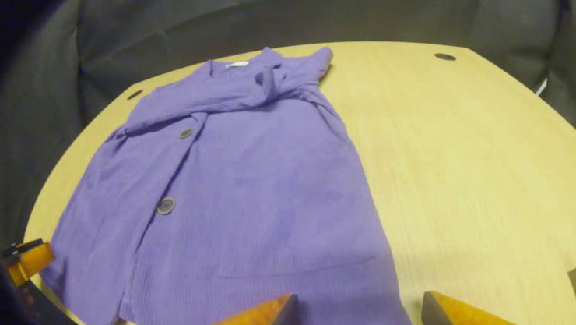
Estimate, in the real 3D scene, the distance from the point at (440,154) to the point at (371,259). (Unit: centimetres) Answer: The distance is about 15.7 cm.
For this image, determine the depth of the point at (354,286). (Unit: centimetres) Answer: About 15.0 cm.
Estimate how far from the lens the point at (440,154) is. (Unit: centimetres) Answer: 23.3 cm from the camera.
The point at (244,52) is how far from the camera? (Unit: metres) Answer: About 0.683 m from the camera.
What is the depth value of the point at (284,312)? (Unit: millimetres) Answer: Estimated at 118 mm.
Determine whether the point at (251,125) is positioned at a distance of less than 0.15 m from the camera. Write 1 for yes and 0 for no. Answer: 0
